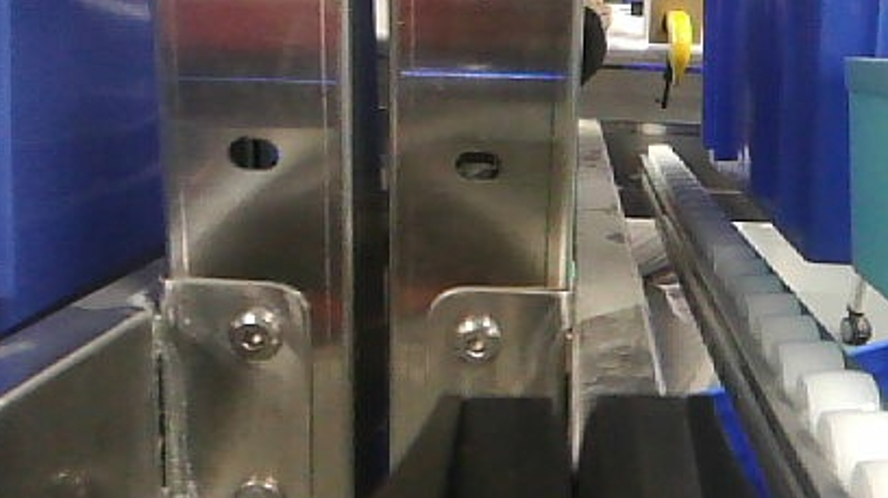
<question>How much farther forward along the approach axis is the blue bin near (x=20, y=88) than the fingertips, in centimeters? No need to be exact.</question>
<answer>roughly 17 cm</answer>
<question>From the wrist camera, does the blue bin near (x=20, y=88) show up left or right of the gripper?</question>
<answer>left</answer>
